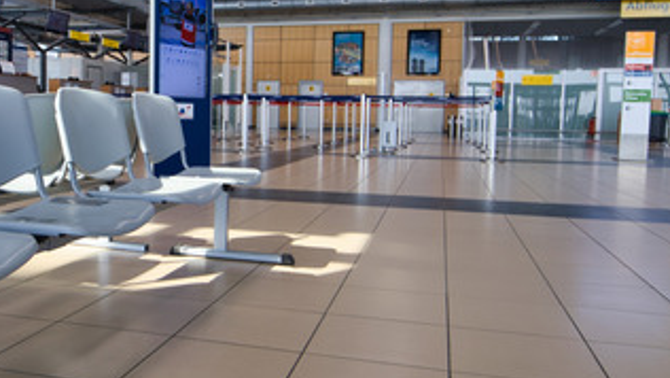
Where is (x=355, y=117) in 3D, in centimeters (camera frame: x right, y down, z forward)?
(47, -231, 2107)

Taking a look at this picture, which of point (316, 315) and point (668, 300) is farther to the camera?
point (668, 300)

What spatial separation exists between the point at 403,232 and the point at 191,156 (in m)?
1.61

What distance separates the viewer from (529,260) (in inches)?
140

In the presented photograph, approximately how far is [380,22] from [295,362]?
18.8m

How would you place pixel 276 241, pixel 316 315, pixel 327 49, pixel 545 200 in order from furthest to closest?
pixel 327 49 > pixel 545 200 > pixel 276 241 > pixel 316 315

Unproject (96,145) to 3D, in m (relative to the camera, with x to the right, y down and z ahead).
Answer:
(-1.02, -0.18, 2.61)

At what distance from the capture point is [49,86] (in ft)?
34.5

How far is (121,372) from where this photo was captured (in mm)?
1812

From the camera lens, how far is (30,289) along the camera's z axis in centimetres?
257

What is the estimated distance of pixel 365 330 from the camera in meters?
2.32

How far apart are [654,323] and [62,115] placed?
2291 mm

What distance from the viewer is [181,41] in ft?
14.7

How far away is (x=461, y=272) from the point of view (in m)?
3.21

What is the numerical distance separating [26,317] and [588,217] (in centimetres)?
407

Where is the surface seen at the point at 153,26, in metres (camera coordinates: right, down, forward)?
(-1.24, -1.10, 4.18)

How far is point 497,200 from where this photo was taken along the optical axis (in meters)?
5.80

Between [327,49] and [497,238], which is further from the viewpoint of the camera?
[327,49]

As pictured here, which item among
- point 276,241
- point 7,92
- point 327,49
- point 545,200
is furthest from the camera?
point 327,49

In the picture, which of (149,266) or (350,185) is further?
(350,185)

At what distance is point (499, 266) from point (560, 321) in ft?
2.72

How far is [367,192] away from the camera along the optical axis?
237 inches

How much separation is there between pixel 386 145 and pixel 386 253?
27.1ft
